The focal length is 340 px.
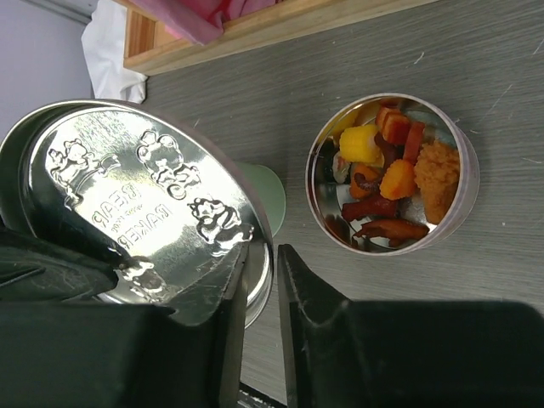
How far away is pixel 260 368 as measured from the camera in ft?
1.452

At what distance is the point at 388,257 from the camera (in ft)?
1.088

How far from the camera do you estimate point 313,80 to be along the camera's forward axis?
1.287 ft

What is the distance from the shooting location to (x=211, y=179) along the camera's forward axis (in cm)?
14.4

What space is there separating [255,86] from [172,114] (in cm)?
19.7

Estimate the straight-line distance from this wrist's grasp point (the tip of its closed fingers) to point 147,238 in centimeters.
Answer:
6.0

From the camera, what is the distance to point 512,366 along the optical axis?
30 mm

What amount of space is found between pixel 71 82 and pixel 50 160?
830mm

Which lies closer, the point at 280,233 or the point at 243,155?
the point at 280,233

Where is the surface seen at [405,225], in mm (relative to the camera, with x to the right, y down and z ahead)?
(124, 16, 299)

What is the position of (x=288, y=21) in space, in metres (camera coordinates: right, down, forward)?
(0.023, -0.207, 0.369)

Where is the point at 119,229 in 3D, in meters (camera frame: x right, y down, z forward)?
(-0.075, 0.011, 0.168)

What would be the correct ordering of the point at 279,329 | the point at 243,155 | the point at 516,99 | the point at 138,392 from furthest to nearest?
the point at 243,155 > the point at 279,329 > the point at 516,99 > the point at 138,392

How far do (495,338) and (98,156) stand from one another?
6.34 inches

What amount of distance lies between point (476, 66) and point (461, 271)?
0.177m

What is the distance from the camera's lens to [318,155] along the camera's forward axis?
1.059ft

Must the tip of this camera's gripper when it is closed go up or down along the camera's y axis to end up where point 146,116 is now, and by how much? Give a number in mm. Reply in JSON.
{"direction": "up", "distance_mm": 56}

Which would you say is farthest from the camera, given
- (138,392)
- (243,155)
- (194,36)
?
(243,155)

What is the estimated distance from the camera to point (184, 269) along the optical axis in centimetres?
16.8

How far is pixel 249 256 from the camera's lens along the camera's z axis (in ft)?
0.471

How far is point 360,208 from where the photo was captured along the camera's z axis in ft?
1.060

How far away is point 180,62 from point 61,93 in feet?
1.522

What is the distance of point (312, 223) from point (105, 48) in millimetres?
651

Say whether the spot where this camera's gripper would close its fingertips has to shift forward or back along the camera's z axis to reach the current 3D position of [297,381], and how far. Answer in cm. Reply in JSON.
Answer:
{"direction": "back", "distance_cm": 8.5}

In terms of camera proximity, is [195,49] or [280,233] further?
[195,49]

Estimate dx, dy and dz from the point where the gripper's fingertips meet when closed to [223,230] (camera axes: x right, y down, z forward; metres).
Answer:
(-0.018, -0.007, 0.003)

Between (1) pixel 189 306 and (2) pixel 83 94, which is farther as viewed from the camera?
(2) pixel 83 94
